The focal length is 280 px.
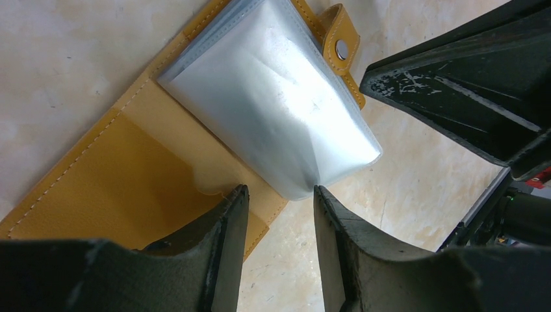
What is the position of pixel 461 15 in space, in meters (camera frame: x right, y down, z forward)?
(0.155, -0.120, 0.237)

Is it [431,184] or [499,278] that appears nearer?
[499,278]

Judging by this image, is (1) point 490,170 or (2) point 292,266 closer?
(2) point 292,266

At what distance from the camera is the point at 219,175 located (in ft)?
0.464

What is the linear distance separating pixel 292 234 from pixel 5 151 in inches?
5.66

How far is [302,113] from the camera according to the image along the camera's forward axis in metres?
0.125

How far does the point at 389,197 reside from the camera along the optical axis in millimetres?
234

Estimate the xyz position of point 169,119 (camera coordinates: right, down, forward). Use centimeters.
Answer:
(-4.9, -1.6, 12.3)

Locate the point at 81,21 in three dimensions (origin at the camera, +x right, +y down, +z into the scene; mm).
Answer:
(-73, -49, 101)

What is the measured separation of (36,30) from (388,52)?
0.192 meters

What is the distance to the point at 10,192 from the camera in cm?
10.0

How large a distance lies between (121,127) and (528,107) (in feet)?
0.567

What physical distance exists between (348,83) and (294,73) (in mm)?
52

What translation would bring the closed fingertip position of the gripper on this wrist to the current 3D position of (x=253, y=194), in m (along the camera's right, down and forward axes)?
(-0.015, 0.002, 0.007)

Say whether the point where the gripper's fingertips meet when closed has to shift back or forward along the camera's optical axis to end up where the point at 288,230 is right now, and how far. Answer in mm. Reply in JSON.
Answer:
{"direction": "forward", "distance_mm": 30}

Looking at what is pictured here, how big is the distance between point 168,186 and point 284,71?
7.3 centimetres

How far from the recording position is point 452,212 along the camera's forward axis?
0.309 metres

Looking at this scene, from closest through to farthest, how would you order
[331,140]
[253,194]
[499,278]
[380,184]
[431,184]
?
[499,278] → [331,140] → [253,194] → [380,184] → [431,184]

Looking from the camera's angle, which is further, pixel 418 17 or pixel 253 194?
pixel 418 17

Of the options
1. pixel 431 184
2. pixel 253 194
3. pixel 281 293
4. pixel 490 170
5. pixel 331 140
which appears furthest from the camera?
pixel 490 170

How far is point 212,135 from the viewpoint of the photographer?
0.136 meters

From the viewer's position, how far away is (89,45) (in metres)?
0.104

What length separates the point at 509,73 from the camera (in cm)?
11.6

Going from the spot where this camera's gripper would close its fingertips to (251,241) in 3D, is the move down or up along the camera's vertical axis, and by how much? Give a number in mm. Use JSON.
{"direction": "down", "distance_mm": 31}

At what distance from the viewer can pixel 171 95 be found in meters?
0.122

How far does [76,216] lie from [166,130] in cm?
4.8

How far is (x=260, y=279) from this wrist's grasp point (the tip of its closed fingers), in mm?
65
